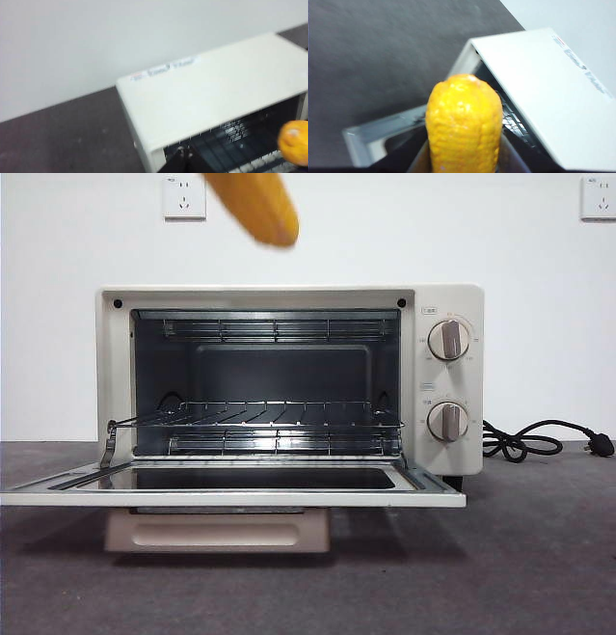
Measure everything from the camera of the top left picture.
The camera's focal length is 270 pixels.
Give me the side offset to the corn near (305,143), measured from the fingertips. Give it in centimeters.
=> right: 10.4
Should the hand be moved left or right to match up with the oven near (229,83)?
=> right
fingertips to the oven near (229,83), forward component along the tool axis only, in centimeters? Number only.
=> 33.7
